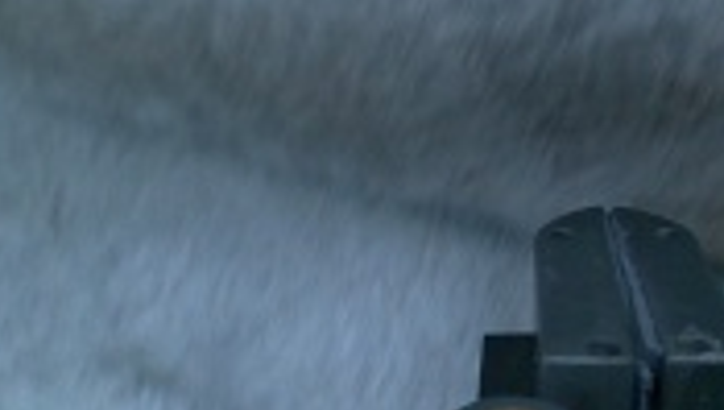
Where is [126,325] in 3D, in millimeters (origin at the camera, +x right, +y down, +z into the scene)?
(-38, 20, 158)

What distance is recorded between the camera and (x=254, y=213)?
0.157 metres

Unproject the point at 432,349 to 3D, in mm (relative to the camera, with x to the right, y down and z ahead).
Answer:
(10, 21, 129)

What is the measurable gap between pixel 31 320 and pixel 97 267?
0.046ft

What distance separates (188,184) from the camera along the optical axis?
165mm

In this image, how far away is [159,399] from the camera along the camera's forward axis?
0.483 feet

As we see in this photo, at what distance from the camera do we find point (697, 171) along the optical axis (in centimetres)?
10.3

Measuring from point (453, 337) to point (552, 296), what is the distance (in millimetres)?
45

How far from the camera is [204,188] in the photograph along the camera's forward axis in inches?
6.43

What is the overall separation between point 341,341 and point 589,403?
68mm

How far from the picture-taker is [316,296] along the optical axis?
14.5 centimetres

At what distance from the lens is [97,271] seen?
166 millimetres

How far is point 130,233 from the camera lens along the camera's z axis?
0.546 feet

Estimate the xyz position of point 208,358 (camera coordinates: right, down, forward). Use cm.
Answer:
(-2.3, 2.4, 14.7)

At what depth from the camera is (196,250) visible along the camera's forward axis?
0.521 feet
